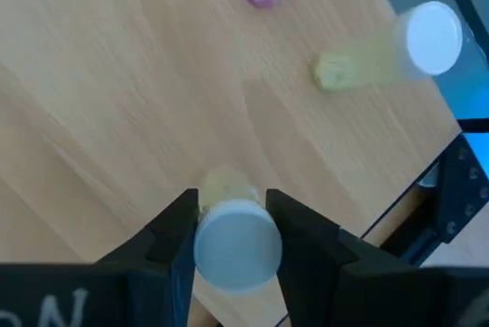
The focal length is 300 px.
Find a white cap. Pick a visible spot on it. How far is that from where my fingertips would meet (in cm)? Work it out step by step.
Where the fingertips would meet: pixel (230, 211), depth ≈ 10.9 cm
White cap: pixel (238, 243), depth ≈ 8.7 cm
Ahead = object depth - fingertip depth = 8.7 - 10.9 = -2.2 cm
Right of the fingertips ≈ 0.0 cm
Down from the fingertips ≈ 0.6 cm
Total distance = sqrt(ahead^2 + right^2 + down^2) = sqrt((-2.2)^2 + 0.0^2 + 0.6^2) = 2.3 cm
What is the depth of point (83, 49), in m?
0.14
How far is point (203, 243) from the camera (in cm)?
8.7
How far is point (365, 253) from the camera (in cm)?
6.6
